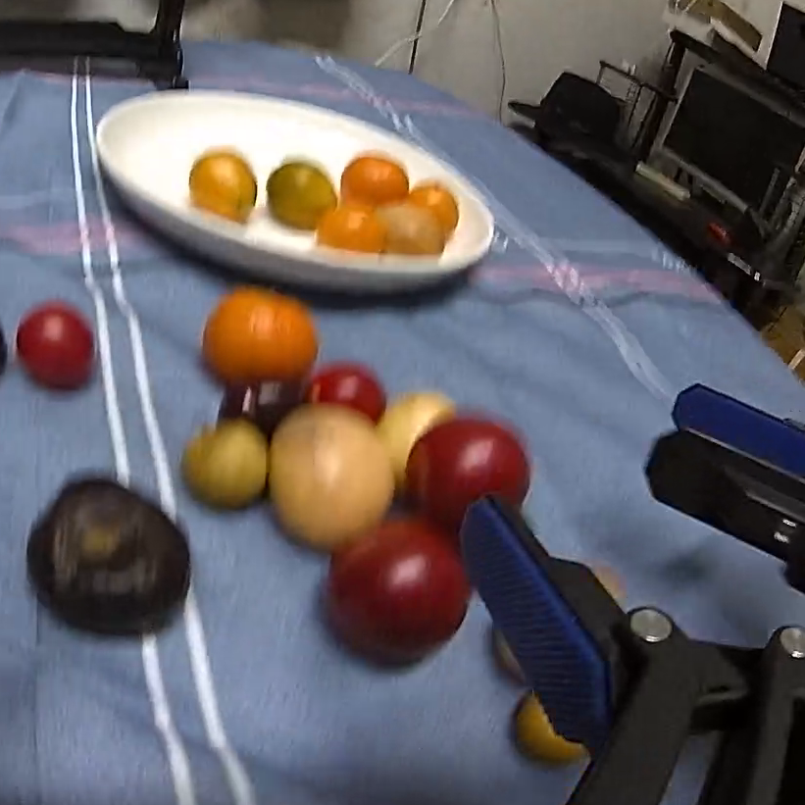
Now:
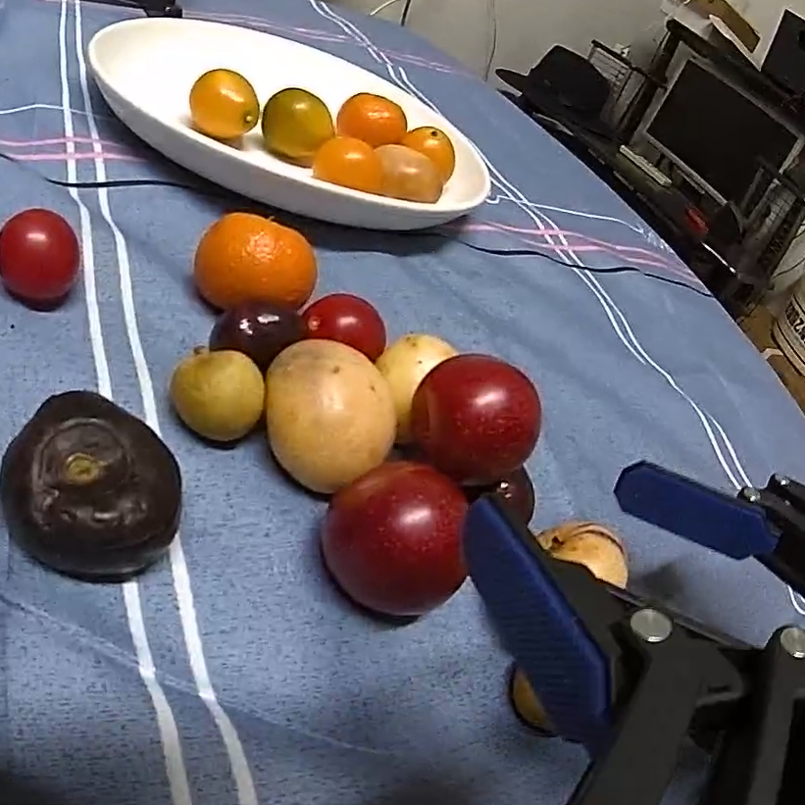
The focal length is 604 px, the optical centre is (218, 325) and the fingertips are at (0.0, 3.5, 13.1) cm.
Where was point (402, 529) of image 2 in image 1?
[401, 580]
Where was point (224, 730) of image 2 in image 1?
[232, 769]
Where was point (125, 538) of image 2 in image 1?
[139, 599]
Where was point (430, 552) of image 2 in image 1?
[429, 600]
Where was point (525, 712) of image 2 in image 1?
[524, 741]
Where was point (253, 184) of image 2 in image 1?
[255, 261]
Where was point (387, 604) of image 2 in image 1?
[388, 650]
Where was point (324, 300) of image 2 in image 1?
[325, 369]
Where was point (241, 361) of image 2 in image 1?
[246, 434]
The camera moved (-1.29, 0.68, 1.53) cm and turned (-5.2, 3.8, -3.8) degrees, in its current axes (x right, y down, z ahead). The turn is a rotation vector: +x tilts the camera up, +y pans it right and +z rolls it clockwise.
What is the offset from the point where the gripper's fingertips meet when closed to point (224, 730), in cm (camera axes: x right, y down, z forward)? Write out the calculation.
Same point in image 1: (232, 769)
Lens distortion: large, but it has little effect on this depth
Without the rotation = (232, 769) rotated by (5.2, -3.8, 3.8) degrees = (166, 689)
Shift in x = 166 - 224 = -58 px
Pixels from centre = 166 - 218 = -52 px
Depth = (focal length * move right - pixels from centre * move ahead) / shift = (604 * (-1.29) - (-52) * 1.53) / (-58) = (-779.16 - (-79.56)) / (-58) = -699.6 / (-58) = 12.1 cm
Right of the camera ~ 0.1 cm
Down from the camera ~ 9.7 cm
Offset = (right, down, depth) - fingertips = (0.1, 9.7, 12.1) - (0.0, 3.5, 13.1) = (0.1, 6.2, -1.0) cm
Between the fingers? no
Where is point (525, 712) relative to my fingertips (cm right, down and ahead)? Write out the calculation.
Same point in image 1: (524, 741)
Lens distortion: large, but it has little effect on this depth
Without the rotation = (524, 741) rotated by (5.2, -3.8, 3.8) degrees = (436, 671)
Shift in x = 436 - 525 = -89 px
Pixels from centre = 436 - 218 = 218 px
Depth = (focal length * move right - pixels from centre * move ahead) / shift = (604 * (-1.29) - 218 * 1.53) / (-89) = (-779.16 - 333.54) / (-89) = -1112.7 / (-89) = 12.5 cm
Right of the camera ~ 8.4 cm
Down from the camera ~ 10.7 cm
Offset = (right, down, depth) - fingertips = (8.4, 10.7, 12.5) - (0.0, 3.5, 13.1) = (8.4, 7.2, -0.6) cm
Between the fingers? no
